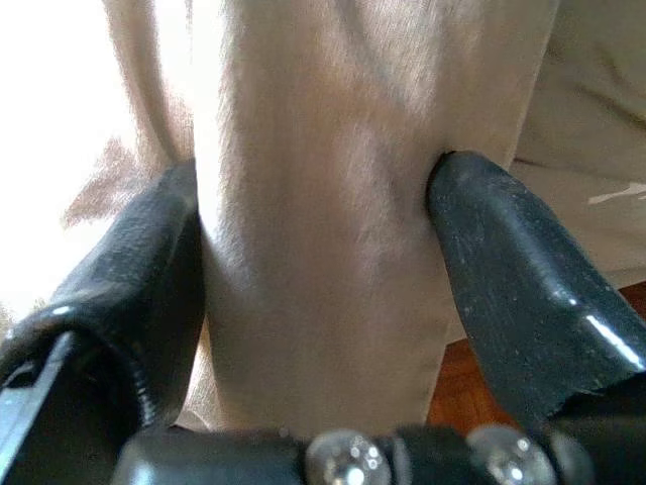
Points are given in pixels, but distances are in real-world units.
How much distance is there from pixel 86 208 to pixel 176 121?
2.8cm

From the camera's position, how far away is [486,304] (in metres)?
0.069

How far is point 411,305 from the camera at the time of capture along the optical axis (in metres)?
0.101

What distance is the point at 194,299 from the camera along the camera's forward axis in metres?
0.067

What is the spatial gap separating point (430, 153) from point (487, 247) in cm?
2.8

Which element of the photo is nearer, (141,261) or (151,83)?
(141,261)

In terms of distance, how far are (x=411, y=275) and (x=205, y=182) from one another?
2.09 inches

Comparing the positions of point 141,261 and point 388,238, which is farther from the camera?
point 388,238

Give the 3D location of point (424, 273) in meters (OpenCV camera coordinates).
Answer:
(0.025, 0.008, 0.097)

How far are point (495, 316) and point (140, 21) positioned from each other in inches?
3.55

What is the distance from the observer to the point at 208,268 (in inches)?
2.78

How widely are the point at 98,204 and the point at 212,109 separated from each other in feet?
0.137

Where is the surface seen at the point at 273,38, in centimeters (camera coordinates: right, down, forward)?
(-0.8, -3.3, 6.6)

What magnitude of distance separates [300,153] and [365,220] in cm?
2.2

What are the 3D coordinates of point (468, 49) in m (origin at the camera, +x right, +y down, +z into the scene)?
(0.031, -0.040, 0.083)

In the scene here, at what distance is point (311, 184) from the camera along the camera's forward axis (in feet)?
0.256

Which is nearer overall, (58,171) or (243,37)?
(243,37)

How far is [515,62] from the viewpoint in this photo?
0.312ft

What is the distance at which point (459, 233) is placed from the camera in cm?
7.6

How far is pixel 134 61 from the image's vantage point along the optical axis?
84 millimetres

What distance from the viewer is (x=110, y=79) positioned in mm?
84
